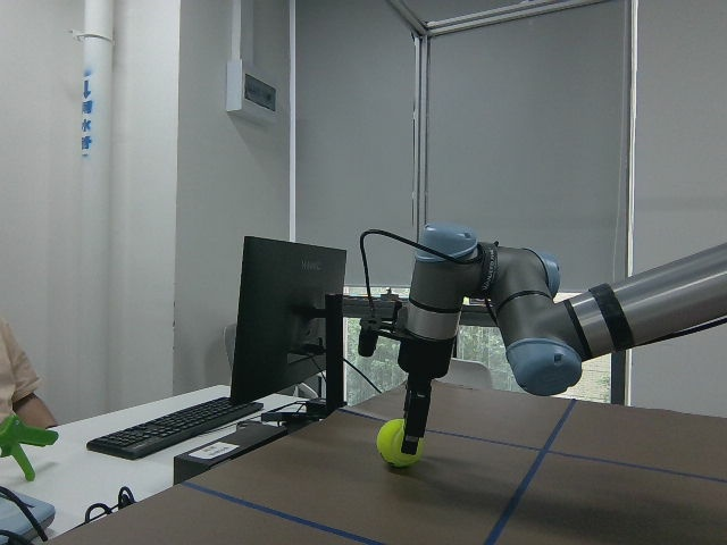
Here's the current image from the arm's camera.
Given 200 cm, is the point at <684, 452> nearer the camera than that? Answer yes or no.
Yes

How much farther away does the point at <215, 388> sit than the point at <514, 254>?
~95.6 cm

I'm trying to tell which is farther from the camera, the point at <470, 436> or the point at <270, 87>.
The point at <270, 87>

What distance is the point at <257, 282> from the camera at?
~99.5 cm

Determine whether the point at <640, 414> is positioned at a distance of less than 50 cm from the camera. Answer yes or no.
No

